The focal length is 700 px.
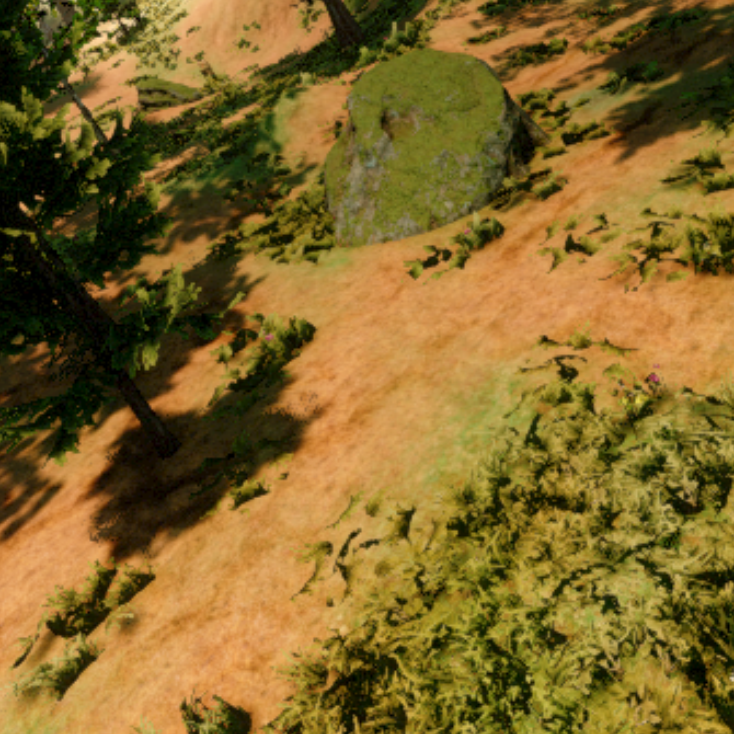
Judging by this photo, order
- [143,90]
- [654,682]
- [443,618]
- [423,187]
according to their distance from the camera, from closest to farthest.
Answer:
[654,682]
[443,618]
[423,187]
[143,90]

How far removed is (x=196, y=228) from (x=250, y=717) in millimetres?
7787

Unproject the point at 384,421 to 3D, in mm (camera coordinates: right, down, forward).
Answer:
(142, 350, 5067)

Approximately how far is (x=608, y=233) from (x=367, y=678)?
12.8ft

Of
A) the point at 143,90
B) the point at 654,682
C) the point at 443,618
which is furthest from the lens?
the point at 143,90

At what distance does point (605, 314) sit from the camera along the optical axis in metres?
4.91

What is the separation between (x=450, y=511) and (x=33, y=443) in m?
4.92

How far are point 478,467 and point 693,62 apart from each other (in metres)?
6.42

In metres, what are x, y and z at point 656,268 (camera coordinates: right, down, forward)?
(2.18, -0.75, 5.05)

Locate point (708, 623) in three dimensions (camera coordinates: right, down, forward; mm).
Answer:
(1320, 961, 2775)

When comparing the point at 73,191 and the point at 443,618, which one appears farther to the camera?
the point at 73,191

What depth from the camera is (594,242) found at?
5.60 metres

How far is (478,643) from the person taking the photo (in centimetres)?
337

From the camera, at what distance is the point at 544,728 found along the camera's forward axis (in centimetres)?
292

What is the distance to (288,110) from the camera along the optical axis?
1119 cm

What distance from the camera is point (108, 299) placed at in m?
9.80

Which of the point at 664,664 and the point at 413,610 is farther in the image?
the point at 413,610

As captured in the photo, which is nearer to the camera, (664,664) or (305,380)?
(664,664)

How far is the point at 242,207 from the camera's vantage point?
34.0 feet

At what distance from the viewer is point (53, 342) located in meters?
5.44

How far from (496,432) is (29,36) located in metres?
6.86

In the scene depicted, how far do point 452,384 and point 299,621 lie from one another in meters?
1.85

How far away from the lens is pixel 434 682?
334 centimetres
